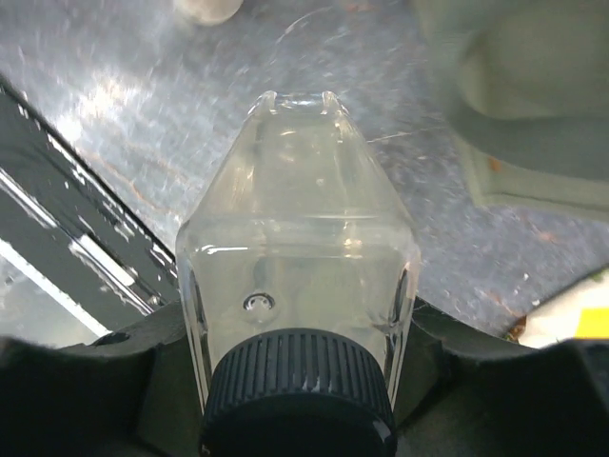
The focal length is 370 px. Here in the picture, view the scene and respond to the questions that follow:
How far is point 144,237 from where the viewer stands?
1.305 ft

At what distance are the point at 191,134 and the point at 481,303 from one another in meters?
0.41

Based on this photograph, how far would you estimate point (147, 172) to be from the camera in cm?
37.7

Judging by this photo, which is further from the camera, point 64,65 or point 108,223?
point 108,223

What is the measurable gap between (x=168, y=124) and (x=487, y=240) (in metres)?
0.39

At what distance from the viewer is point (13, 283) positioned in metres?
0.39

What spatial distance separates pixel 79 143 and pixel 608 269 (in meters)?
0.65

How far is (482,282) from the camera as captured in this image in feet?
1.56

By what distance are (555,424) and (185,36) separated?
39.0 cm

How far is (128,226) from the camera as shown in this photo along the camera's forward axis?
39.2 cm

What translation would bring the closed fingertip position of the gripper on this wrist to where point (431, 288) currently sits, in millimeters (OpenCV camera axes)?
(162, 56, 317)

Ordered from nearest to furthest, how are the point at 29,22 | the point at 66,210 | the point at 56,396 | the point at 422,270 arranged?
the point at 56,396 < the point at 29,22 < the point at 66,210 < the point at 422,270

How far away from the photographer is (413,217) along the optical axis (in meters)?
0.43

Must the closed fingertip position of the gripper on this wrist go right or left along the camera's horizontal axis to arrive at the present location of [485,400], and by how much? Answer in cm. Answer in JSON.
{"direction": "right", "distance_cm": 2.7}

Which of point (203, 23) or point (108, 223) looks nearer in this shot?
point (203, 23)

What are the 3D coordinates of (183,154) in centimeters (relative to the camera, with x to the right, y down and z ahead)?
(-12.3, -7.6, 37.7)

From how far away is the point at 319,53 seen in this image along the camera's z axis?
363mm

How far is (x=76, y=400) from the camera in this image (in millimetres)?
43

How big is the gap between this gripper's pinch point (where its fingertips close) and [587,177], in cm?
18.5

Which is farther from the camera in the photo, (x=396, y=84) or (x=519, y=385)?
(x=396, y=84)

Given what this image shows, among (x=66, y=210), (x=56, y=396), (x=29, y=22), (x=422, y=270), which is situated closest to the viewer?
(x=56, y=396)

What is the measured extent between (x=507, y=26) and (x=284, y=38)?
0.20m

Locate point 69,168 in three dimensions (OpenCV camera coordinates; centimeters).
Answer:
(-23.3, -6.1, 36.6)

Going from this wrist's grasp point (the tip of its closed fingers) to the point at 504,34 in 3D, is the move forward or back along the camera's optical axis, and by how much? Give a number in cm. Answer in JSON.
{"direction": "forward", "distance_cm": 9.9}

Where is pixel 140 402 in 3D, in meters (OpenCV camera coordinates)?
(-0.025, 0.026, 0.055)

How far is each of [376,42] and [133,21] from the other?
0.751ft

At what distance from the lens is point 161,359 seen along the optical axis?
5.9cm
